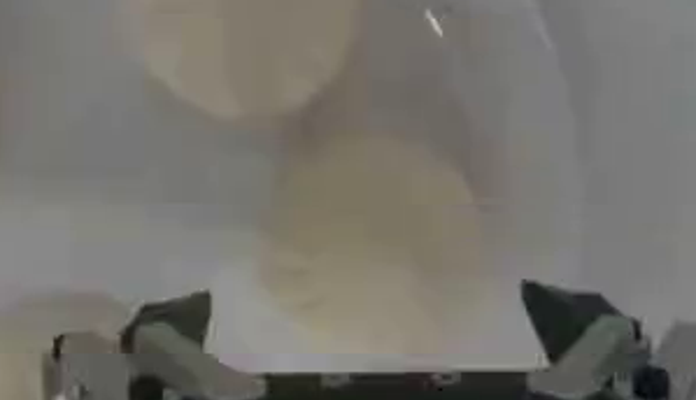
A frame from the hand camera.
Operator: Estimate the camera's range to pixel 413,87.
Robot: Estimated at 0.272 m.
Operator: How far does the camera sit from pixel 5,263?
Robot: Somewhere near 0.244 m.
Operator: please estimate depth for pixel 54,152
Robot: I'd say 0.244 m.
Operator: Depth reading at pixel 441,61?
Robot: 0.271 m or so.
